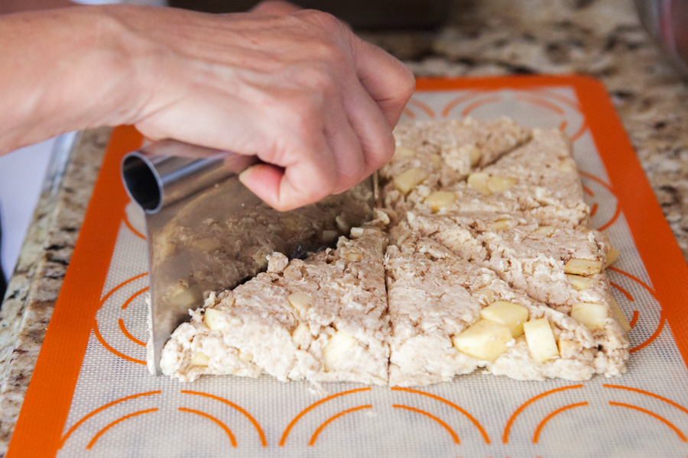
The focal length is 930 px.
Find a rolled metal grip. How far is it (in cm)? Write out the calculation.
Pixel: (176, 172)
Edges: (123, 181), (256, 158)
Size in the image = sqrt((256 - 123)**2 + (181 - 158)**2) = 135 px
Real size ~ 5.9 cm
Distance from the camera = focal length * real size / size in the image = 930 * 5.9 / 135 = 40.6 cm
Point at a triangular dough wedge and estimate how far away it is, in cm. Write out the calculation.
Pixel: (459, 308)
Edges: (387, 289), (624, 369)
Size in the image = sqrt((624 - 387)**2 + (369 - 289)**2) = 250 px
Real size ~ 12.0 cm
Distance from the camera = focal length * real size / size in the image = 930 * 12.0 / 250 = 44.6 cm
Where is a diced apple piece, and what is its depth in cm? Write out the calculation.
Pixel: (484, 340)
Edges: (454, 343), (512, 337)
Size in the image = sqrt((512 - 454)**2 + (343 - 337)**2) = 58 px
Real size ~ 2.8 cm
Distance from the camera = focal length * real size / size in the image = 930 * 2.8 / 58 = 44.9 cm
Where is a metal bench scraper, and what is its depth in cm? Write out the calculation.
Pixel: (218, 227)
Edges: (147, 238), (374, 201)
Size in the image = sqrt((374 - 147)**2 + (238 - 201)**2) = 230 px
Real size ~ 11.1 cm
Distance from the camera = focal length * real size / size in the image = 930 * 11.1 / 230 = 44.9 cm
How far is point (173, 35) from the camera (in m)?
0.394
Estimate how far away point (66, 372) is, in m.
0.456
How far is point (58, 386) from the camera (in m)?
0.449
